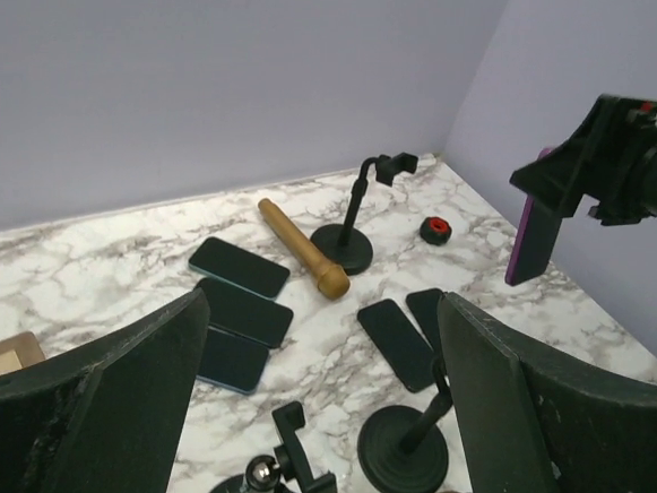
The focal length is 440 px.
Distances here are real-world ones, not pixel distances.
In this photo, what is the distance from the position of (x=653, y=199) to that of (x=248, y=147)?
61.9cm

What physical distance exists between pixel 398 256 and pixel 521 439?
27.97 inches

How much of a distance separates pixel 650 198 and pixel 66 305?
65.6cm

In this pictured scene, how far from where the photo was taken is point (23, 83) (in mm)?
546

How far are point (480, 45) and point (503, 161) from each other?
24.4cm

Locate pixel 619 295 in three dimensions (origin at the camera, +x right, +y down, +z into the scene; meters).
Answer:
(0.543, 0.092, 0.804)

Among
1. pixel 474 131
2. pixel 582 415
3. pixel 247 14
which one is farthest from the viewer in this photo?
pixel 474 131

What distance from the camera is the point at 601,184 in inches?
13.76

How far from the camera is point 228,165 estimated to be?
792mm

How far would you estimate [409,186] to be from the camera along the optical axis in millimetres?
953

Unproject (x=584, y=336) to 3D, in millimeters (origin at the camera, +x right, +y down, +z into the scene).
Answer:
(435, 153, 735)

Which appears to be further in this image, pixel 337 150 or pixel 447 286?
pixel 337 150

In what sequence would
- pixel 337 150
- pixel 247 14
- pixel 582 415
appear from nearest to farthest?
1. pixel 582 415
2. pixel 247 14
3. pixel 337 150

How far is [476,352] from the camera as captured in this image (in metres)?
0.109

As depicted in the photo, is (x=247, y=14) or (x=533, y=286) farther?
(x=533, y=286)

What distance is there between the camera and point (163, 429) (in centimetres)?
11.5

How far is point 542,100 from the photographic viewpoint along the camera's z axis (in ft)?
2.779

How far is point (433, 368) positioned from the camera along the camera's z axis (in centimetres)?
42.7

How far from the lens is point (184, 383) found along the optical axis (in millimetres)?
131

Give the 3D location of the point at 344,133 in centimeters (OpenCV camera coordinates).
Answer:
(3.2, -22.4, 88.3)

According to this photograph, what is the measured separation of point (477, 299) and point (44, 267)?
66.6 cm

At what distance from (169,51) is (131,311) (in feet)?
1.171
